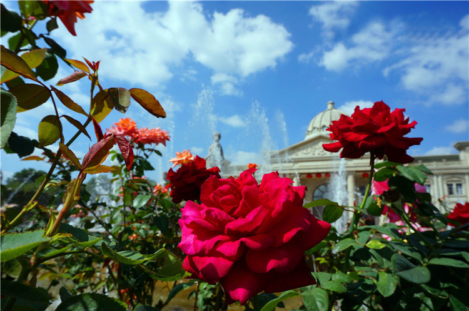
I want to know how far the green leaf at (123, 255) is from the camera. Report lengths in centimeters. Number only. 34.0
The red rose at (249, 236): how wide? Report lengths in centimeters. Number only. 12.1
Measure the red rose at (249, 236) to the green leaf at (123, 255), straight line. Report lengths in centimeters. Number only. 11.7
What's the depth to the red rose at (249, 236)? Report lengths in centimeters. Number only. 33.6
